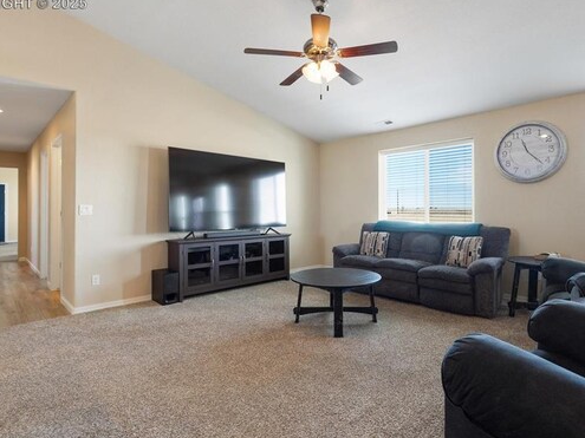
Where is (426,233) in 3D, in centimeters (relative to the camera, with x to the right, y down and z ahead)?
(185, 19, 467)

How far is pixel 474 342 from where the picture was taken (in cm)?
100

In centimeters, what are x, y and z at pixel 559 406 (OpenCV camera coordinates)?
(64, 45, 78)

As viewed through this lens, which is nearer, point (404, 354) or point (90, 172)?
point (404, 354)

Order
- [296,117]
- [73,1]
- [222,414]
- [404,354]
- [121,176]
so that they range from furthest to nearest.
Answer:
[296,117]
[121,176]
[73,1]
[404,354]
[222,414]

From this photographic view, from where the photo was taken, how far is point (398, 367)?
8.08ft

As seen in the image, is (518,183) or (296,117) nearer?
(518,183)

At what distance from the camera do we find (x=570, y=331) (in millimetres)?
1310

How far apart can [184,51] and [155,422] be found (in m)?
3.86

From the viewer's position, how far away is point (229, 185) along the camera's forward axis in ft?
16.4

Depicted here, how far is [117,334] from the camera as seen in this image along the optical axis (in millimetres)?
3335

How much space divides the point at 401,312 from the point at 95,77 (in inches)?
171

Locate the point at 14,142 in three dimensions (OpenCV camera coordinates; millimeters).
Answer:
(-5153, -1438, 6978)

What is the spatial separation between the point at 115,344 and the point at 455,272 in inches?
132

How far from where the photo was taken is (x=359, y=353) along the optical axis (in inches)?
108

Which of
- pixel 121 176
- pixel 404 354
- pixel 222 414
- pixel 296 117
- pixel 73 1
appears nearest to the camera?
pixel 222 414

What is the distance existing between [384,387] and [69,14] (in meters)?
4.74

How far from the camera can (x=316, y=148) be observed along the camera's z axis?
650 centimetres

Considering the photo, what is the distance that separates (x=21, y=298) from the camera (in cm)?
480

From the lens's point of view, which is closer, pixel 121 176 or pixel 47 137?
pixel 121 176

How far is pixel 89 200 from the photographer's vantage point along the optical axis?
415cm

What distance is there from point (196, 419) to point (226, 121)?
4167 millimetres

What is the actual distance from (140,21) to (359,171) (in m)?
3.66
